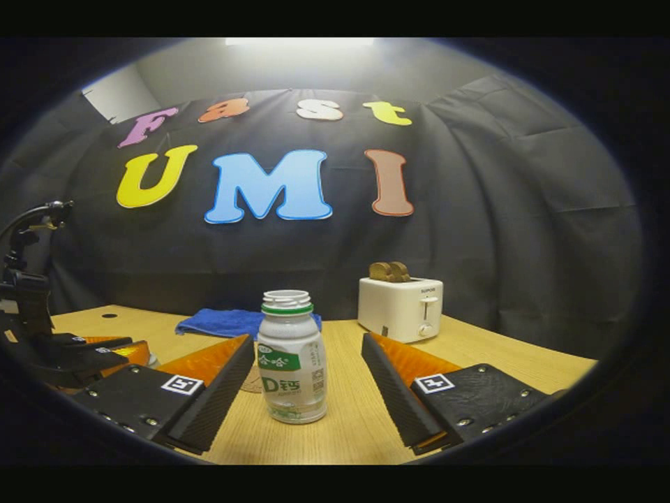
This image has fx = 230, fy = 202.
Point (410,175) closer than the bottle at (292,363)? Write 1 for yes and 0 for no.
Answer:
0
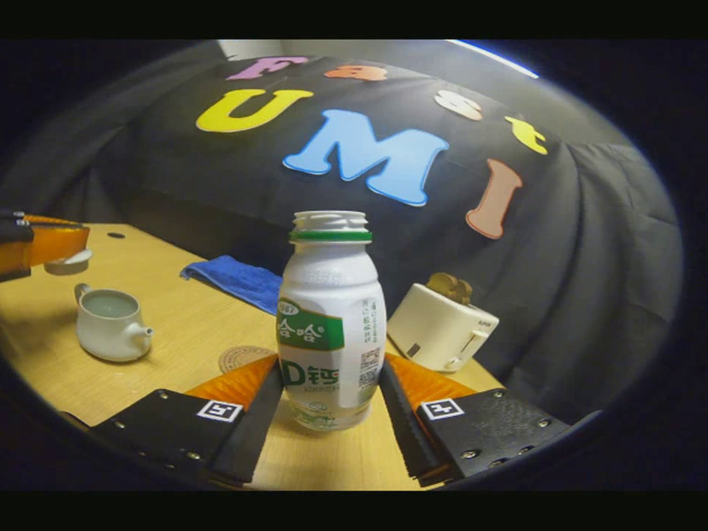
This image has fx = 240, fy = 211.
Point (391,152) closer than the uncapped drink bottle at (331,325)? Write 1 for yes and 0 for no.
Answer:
0
